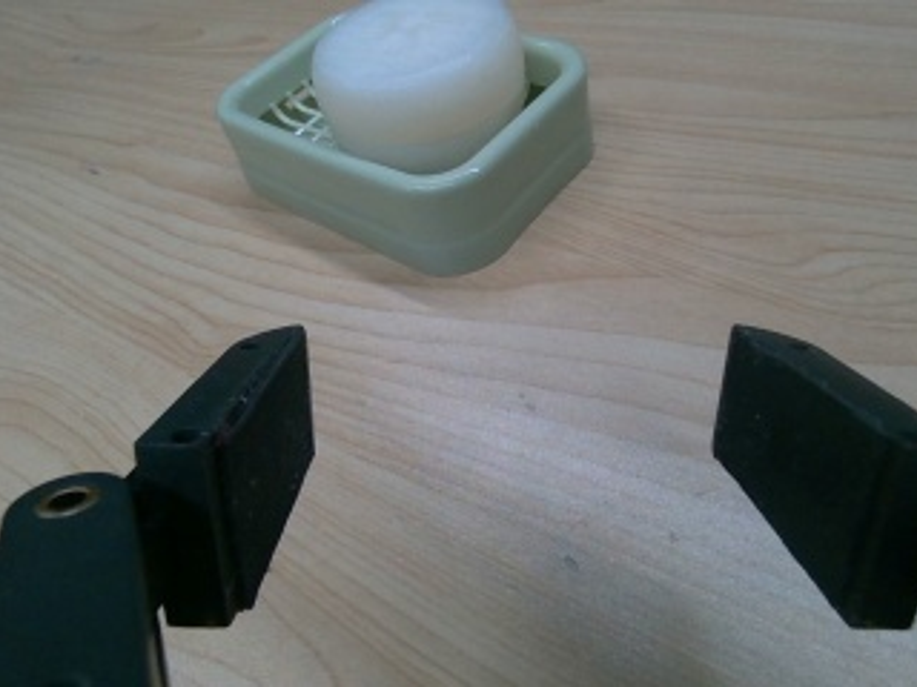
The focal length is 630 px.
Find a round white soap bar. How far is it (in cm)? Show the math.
Position in the image: (419, 81)
Edge pixels: (313, 85), (525, 85)
Apparent size = 525 − 313 = 212 px
Physical size ≈ 6.4 cm
Depth = focal length × physical size / apparent size = 630 × 6.4 / 212 = 19.0 cm
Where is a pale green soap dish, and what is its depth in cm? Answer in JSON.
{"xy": [439, 221], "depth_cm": 17.9}
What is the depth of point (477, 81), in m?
0.177
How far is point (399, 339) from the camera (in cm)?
18.4
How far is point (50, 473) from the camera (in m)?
0.177
